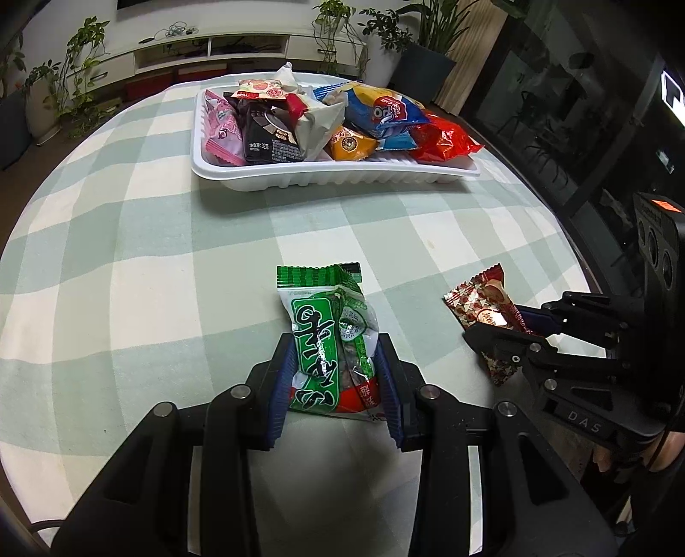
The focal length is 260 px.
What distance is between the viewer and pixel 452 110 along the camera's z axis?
6.427 feet

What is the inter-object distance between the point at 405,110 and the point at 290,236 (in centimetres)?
14.5

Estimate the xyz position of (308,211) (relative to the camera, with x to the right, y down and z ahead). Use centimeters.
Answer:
(-1.8, -4.4, 17.7)

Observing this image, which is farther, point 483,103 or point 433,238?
point 483,103

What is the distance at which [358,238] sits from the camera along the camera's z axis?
6.88 inches

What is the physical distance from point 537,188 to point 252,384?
2.639 metres

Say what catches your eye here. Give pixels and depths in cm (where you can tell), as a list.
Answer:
- white tray (334, 176): 17.9 cm
- dark cabinet (557, 107)
- green-and-white checked cloth (129, 257): 12.5 cm
- green snack packet (330, 339): 11.2 cm

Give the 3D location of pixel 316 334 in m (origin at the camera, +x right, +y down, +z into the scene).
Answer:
(-0.008, 0.025, 0.113)

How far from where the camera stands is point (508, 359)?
0.120m

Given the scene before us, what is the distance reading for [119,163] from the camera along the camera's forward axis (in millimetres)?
162

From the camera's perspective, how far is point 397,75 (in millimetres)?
1588

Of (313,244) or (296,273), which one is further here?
(313,244)

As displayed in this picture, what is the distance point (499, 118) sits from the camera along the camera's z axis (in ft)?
6.454

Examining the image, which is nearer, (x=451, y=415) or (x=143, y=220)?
(x=451, y=415)

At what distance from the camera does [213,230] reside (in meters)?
0.152

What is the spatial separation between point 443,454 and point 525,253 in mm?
251

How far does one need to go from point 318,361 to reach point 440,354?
0.251ft

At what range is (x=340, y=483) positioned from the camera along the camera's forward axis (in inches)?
3.68
